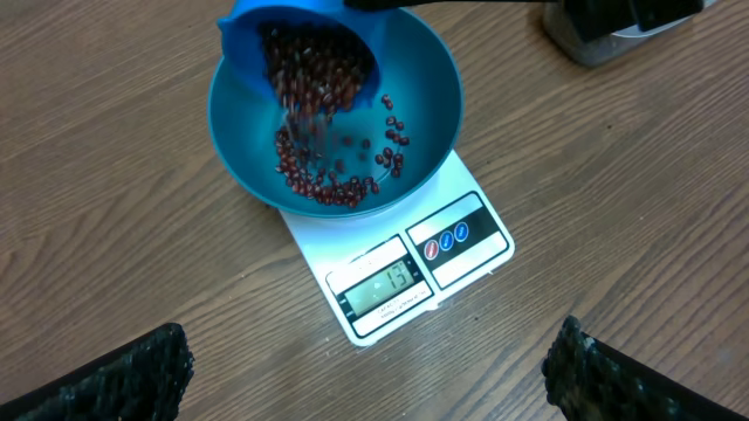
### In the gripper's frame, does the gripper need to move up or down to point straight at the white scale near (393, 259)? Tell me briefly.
It's down in the gripper's frame.

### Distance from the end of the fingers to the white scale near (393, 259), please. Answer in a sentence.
The distance from the fingertips to the white scale is 20.5 centimeters.

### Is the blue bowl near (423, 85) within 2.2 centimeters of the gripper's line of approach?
No.

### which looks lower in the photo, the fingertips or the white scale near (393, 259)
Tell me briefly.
The fingertips are lower in the photo.

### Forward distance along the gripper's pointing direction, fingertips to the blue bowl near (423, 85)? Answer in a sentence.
The approach-axis offset between the TCP and the blue bowl near (423, 85) is 23.2 centimeters.

